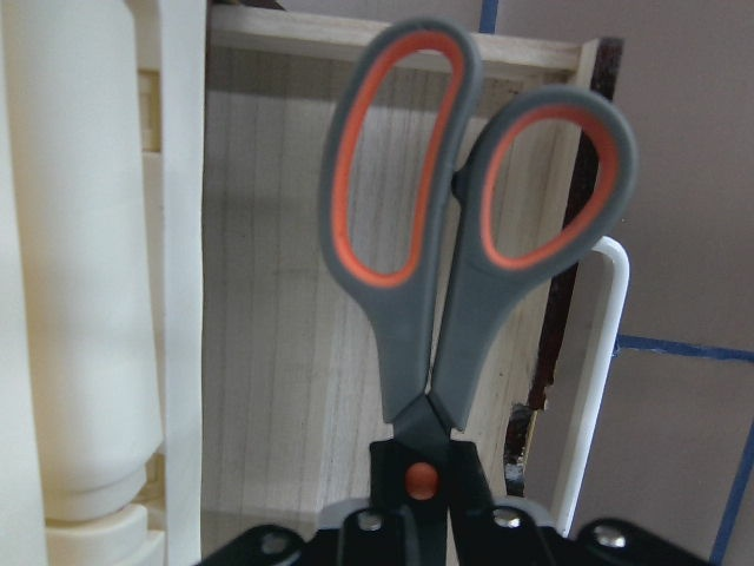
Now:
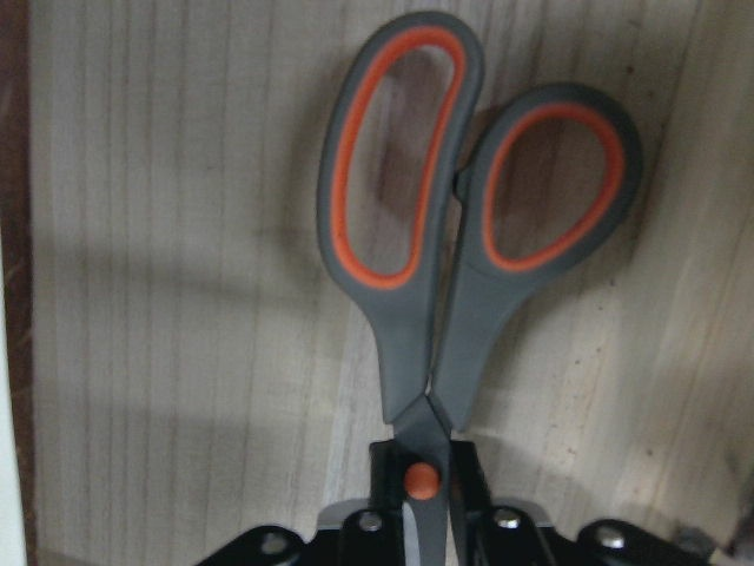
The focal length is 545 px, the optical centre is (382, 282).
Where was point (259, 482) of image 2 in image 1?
[280, 429]
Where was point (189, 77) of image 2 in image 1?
[230, 182]
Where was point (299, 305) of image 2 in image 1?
[303, 315]
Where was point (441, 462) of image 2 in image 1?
moved
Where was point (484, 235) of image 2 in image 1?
moved
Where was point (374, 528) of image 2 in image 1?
on the gripper
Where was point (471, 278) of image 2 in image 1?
moved
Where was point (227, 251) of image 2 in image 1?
[257, 285]
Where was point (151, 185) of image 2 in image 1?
[205, 247]
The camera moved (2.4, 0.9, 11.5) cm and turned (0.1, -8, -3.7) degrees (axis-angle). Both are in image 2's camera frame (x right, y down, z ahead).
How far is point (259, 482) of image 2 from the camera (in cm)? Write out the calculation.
Same point in image 1: (280, 429)
Lens distortion: small
Corrected for the turn = (280, 429) rotated by (-0.1, 8, 3.7) degrees = (348, 423)
Parallax in x = 348 - 259 = 89 px
Pixels from centre = 348 - 382 = -34 px
Depth = (focal length * move right - pixels from centre * move ahead) / parallax = (545 * 2.4 - (-34) * 11.5) / 89 = (1308 - (-391)) / 89 = 1699 / 89 = 19.1 cm
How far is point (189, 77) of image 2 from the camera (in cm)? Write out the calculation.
Same point in image 1: (230, 182)
Lens distortion: small
Corrected for the turn = (230, 182) rotated by (-0.1, 8, 3.7) degrees = (316, 179)
Parallax in x = 316 - 189 = 127 px
Pixels from centre = 316 - 382 = -66 px
Depth = (focal length * move right - pixels from centre * move ahead) / parallax = (545 * 2.4 - (-66) * 11.5) / 127 = (1308 - (-759)) / 127 = 2067 / 127 = 16.3 cm
